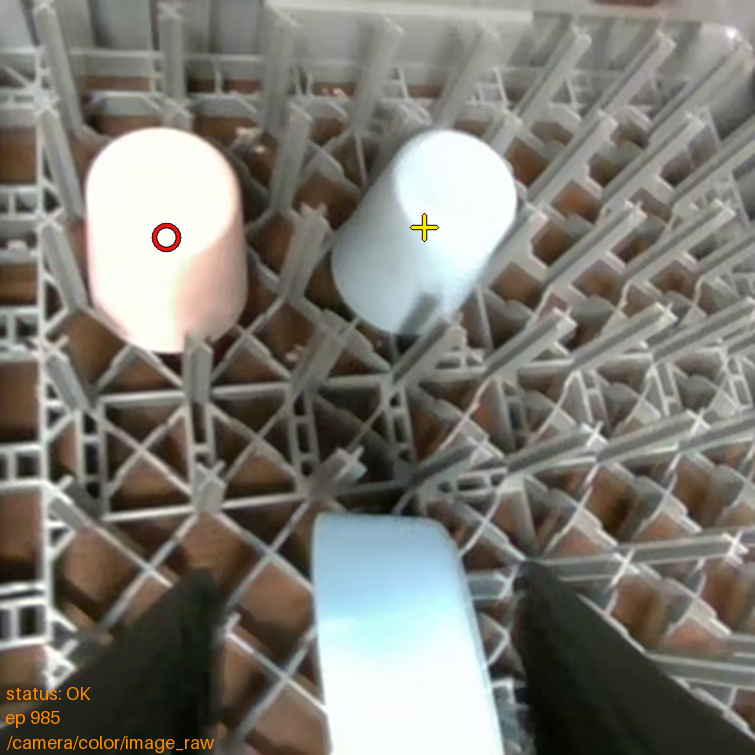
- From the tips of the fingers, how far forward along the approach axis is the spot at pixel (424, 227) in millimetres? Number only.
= 225
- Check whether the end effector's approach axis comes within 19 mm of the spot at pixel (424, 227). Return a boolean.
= false
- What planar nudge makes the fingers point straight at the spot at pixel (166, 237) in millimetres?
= left: 70 and up: 12
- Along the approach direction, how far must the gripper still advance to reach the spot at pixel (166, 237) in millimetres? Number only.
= 181
